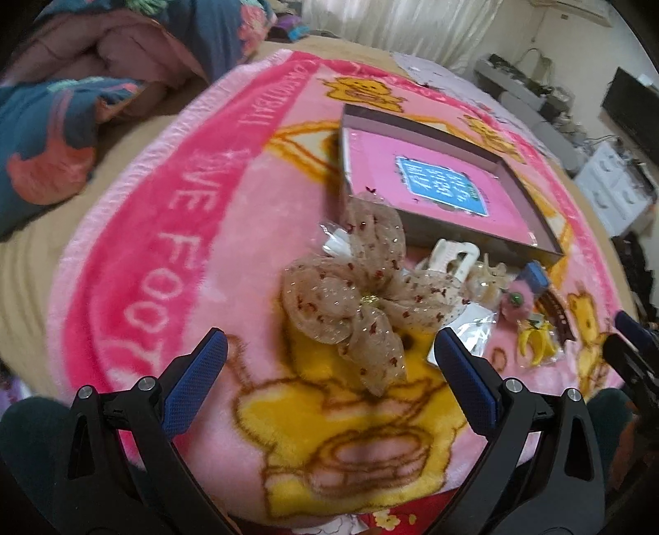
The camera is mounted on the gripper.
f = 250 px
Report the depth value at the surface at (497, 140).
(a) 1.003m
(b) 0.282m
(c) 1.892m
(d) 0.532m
(d)

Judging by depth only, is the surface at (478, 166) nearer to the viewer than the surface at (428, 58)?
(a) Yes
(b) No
(a)

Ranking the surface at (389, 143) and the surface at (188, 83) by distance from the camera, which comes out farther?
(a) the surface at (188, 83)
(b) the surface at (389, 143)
(a)

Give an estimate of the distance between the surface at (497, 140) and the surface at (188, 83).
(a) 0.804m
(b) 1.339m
(a)

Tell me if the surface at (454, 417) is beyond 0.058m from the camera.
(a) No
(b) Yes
(b)

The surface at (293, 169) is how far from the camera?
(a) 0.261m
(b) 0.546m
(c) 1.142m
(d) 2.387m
(a)

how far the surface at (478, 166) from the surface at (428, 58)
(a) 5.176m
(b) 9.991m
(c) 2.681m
(c)

